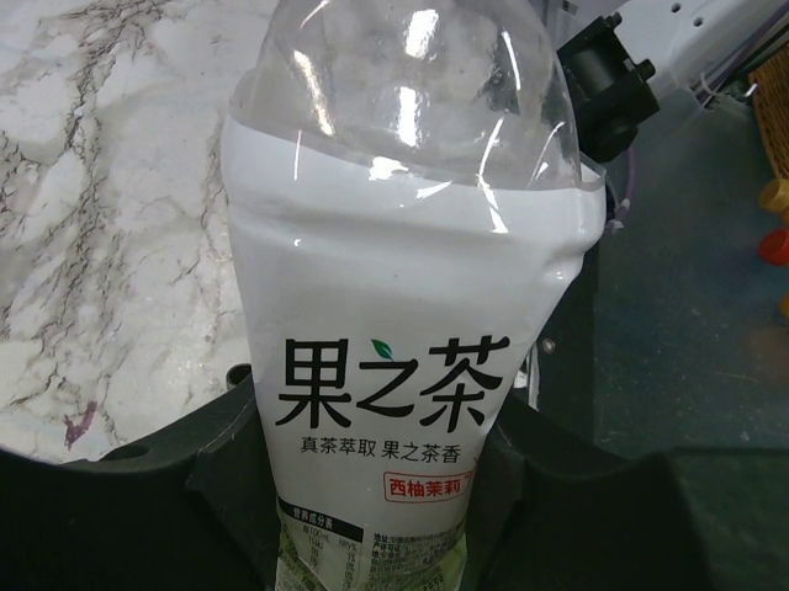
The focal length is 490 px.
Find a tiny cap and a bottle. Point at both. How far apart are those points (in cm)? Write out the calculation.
Tiny cap: pixel (768, 253), depth ≈ 54.4 cm
Bottle: pixel (417, 208), depth ≈ 7.2 cm
Gap in the image plane ≈ 42.1 cm
Depth gap = 54.4 − 7.2 = 47.2 cm
Distance = √(gap in the image plane² + depth gap²) = √(42.1² + 47.2²) = 63.2 cm
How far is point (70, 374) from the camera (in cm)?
29.0
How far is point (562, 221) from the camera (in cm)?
7.7
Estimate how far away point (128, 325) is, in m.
0.312
